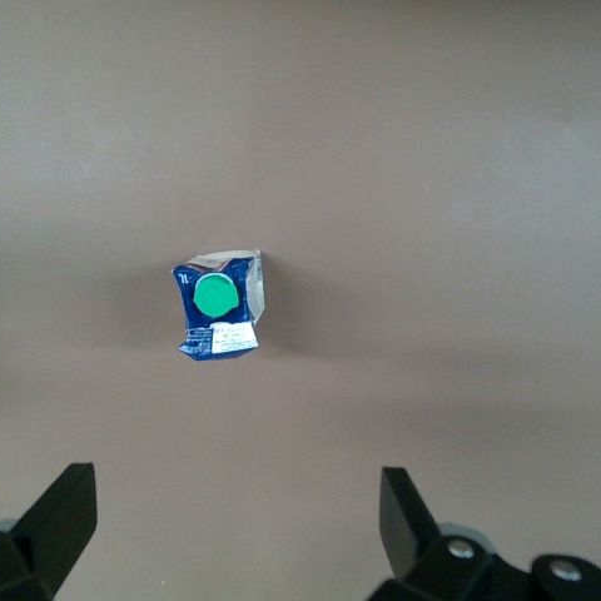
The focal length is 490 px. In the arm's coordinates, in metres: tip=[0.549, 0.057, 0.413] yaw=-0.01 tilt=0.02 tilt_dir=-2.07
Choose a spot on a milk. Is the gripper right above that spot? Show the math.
Milk: at (218, 307)
Where the gripper would land: (264, 310)
Error right in the picture ≈ -0.031 m
Error up in the picture ≈ 0.029 m
Picture right, in the arm's axes = (cos(yaw), sin(yaw)) = (cos(-0.01), sin(-0.01)) = (1.000, -0.010)
Picture up, in the arm's axes = (-sin(yaw), cos(yaw)) = (0.010, 1.000)
Move = error right × picture right + error up × picture up = -0.031 × (1.000, -0.010) + 0.029 × (0.010, 1.000) = (-0.031, 0.029) m
Target = tip + move = (0.549, 0.057) + (-0.031, 0.029) = (0.518, 0.086) m
Length of the move = √((-0.031)² + 0.029²) = 0.042 m
Lined up (within 0.02 m)? 0.042 ≥ 0.02, so no
